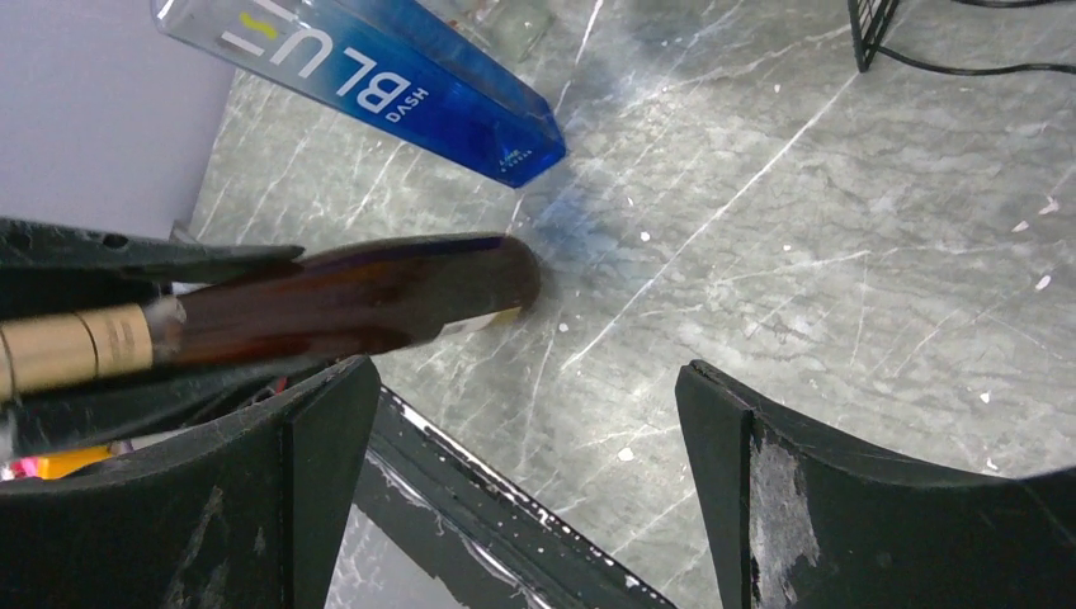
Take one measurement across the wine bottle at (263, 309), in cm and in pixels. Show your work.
Physical span ≈ 4.5 cm
Edge pixels: (255, 272), (275, 358)
Span in pixels = √((275 - 255)² + (358 - 272)²) = 88 px
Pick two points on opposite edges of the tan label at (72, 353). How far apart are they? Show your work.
Physical span ≈ 2.8 cm
Edge pixels: (64, 315), (78, 381)
Span in pixels = √((78 - 64)² + (381 - 315)²) = 67 px
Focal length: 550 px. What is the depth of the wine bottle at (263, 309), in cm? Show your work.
Depth = focal length · physical span / span in pixels = 550 · 4.5 / 88 = 28.1 cm
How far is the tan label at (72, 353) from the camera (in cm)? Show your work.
Depth = focal length · physical span / span in pixels = 550 · 2.8 / 67 = 23.0 cm
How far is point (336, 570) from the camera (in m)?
0.539
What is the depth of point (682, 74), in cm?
40.0
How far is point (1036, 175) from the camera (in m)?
0.294
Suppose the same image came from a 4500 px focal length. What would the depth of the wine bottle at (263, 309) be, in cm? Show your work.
Depth = focal length · physical span / span in pixels = 4500 · 4.5 / 88 = 230.1 cm
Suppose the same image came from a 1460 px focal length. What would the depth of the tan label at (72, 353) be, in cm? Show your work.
Depth = focal length · physical span / span in pixels = 1460 · 2.8 / 67 = 61.0 cm
